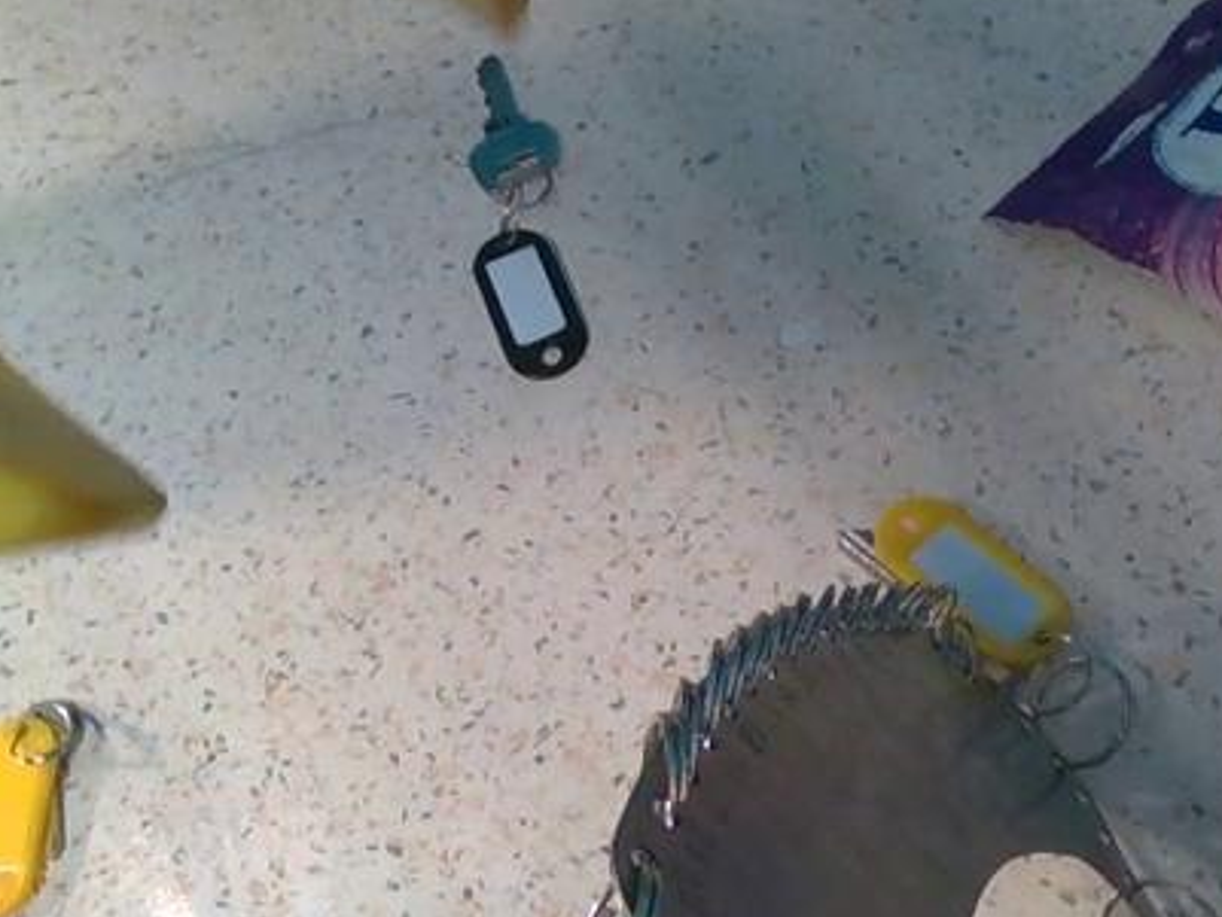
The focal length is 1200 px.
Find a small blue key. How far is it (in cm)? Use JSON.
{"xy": [513, 153], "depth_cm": 34.1}
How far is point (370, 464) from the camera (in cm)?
30.7
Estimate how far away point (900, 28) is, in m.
0.34
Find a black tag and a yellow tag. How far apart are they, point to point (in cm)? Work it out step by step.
Black tag: pixel (519, 275), depth ~ 32.3 cm
Yellow tag: pixel (1016, 604), depth ~ 26.1 cm
Offset across the image ~ 14.6 cm
Depth offset = 32.3 - 26.1 = 6.2 cm
Distance = sqrt(offset across the image**2 + depth offset**2) = sqrt(14.6**2 + 6.2**2) = 15.9 cm
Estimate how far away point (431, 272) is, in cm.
33.0
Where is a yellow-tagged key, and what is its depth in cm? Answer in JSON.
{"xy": [13, 824], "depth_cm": 27.9}
